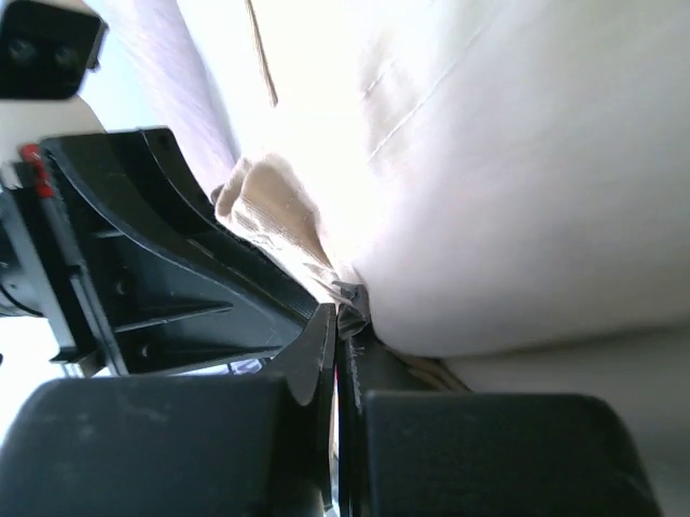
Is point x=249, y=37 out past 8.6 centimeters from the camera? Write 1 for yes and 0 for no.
1
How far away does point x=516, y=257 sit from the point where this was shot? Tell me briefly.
From the viewpoint of this photo, point x=516, y=257 is 7.6 centimeters away.
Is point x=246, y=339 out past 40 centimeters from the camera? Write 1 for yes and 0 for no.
0
